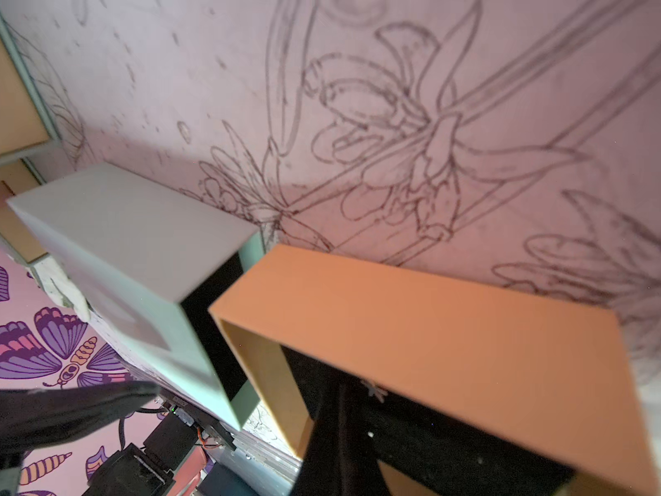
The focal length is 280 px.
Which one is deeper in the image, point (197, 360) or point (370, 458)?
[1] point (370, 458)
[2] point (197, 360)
[2] point (197, 360)
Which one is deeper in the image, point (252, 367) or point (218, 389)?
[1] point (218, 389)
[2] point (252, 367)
[1] point (218, 389)
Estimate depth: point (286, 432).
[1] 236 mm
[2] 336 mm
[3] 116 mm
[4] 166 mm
[3] 116 mm
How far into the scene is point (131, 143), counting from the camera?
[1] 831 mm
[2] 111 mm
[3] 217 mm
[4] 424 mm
[2] 111 mm
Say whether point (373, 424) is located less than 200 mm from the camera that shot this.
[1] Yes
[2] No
[1] Yes
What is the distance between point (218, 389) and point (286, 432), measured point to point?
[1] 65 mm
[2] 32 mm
[2] 32 mm
